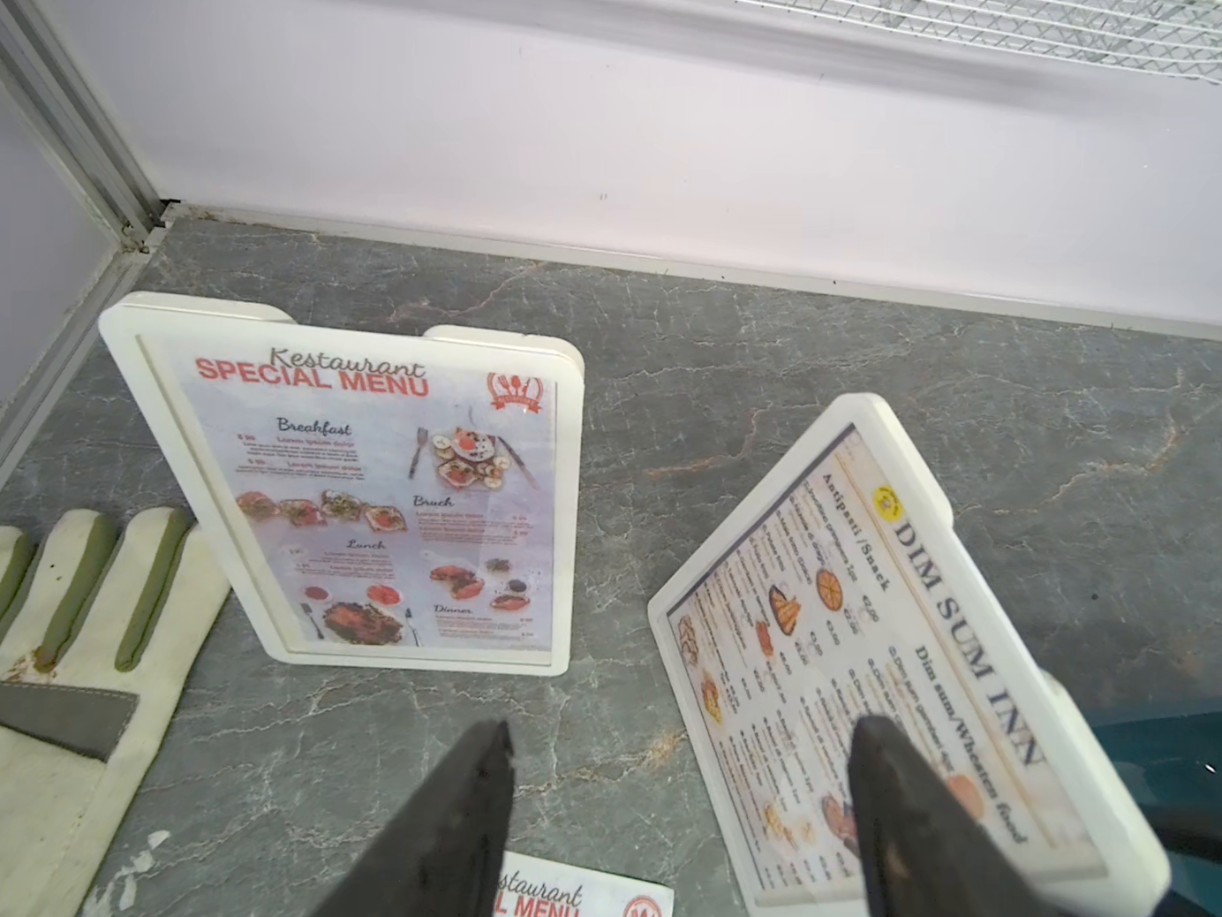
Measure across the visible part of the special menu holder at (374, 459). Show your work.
Physical span ≈ 16.7 cm
Opposite edges: (175, 475), (576, 497)
Span in pixels = √((576 − 175)² + (497 − 475)²) = 402 px
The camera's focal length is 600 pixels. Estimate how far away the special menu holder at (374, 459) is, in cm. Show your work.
Distance from the camera = focal length × physical span / span in pixels = 600 × 16.7 / 402 = 24.9 cm
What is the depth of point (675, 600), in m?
0.351
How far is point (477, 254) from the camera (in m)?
0.529
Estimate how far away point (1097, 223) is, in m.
0.561
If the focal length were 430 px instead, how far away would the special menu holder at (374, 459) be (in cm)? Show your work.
Distance from the camera = focal length × physical span / span in pixels = 430 × 16.7 / 402 = 17.9 cm
